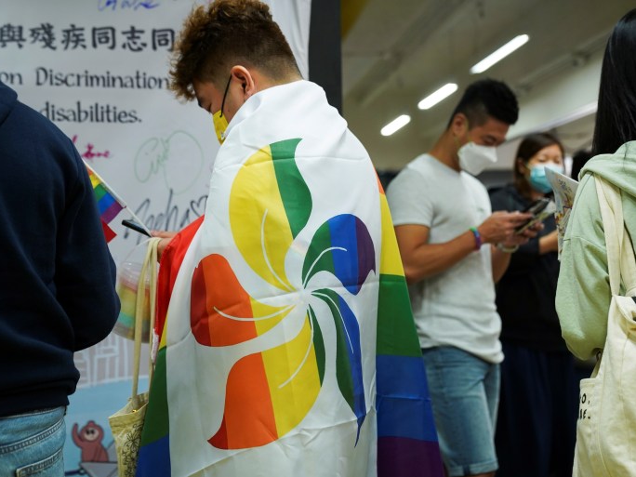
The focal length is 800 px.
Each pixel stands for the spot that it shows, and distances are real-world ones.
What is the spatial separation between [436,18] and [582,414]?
27.6 feet

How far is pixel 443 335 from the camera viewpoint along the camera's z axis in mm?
2866

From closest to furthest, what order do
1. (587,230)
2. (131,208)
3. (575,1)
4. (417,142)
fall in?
(587,230), (131,208), (575,1), (417,142)

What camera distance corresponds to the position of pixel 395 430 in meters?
1.81

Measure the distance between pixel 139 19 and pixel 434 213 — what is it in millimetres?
1276

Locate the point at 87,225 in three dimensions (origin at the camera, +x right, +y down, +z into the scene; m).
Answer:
(-0.47, -0.03, 1.64)

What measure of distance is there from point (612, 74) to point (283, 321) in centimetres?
85

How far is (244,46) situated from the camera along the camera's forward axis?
6.40ft

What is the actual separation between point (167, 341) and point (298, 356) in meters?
0.30

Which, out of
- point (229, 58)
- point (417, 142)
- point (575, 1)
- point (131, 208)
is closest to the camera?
point (229, 58)

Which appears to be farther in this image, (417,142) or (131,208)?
(417,142)

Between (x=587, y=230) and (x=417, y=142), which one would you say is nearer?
(x=587, y=230)

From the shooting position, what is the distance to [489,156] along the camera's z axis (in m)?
3.10

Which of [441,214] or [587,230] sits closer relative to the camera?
[587,230]

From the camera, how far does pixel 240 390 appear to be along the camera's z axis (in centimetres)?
161

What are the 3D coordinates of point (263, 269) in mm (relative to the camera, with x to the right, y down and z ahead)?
(-113, 64, 1658)

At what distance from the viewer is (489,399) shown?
299 centimetres

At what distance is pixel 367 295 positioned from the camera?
1783mm

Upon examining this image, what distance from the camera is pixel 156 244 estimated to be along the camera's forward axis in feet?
6.41

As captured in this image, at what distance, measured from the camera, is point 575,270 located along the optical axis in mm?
1568

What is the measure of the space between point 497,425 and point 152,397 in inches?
94.9

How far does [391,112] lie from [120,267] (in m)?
12.6

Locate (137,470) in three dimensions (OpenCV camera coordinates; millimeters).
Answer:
(-383, 493, 1689)
